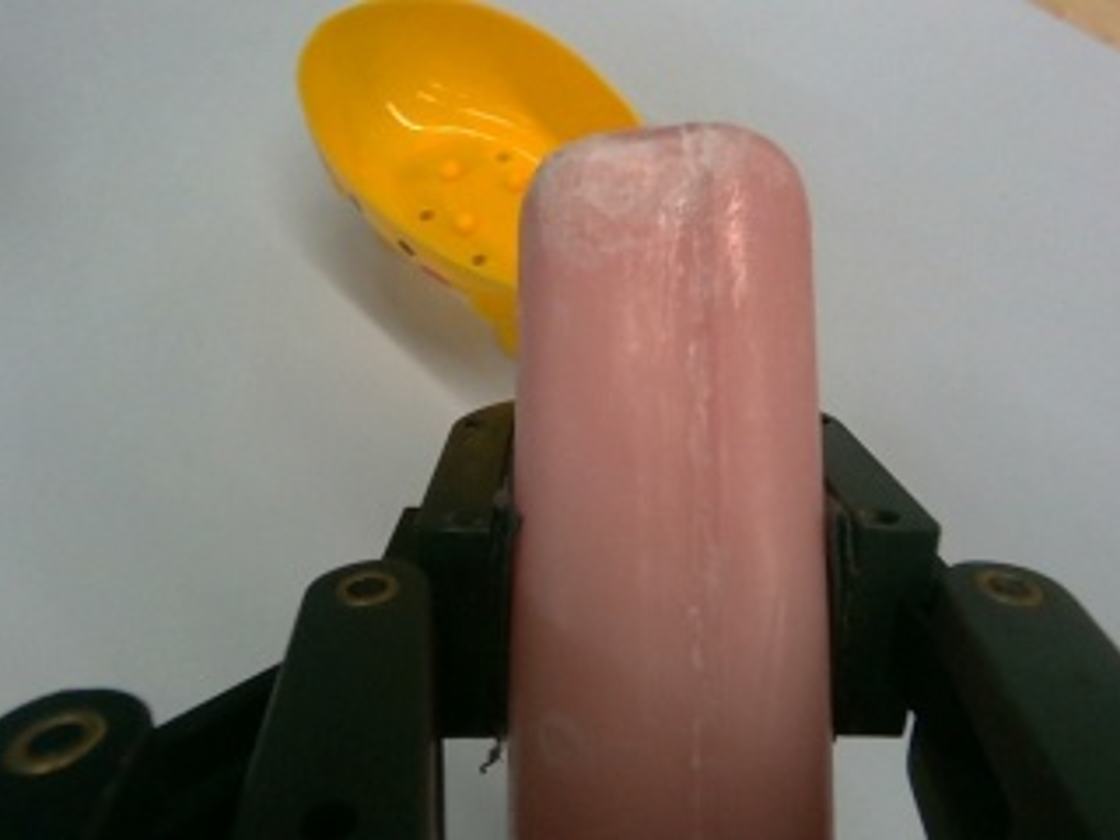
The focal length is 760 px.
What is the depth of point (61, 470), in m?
0.233
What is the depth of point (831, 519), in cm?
7.8
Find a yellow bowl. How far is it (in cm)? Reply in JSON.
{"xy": [446, 96], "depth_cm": 23.5}
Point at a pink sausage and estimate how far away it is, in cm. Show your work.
Location: (666, 621)
Edge pixels: (516, 482), (820, 482)
Apparent size = 820 − 516 = 304 px
Actual size ≈ 3.1 cm
Depth = focal length × actual size / apparent size = 760 × 3.1 / 304 = 7.8 cm
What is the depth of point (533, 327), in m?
0.078
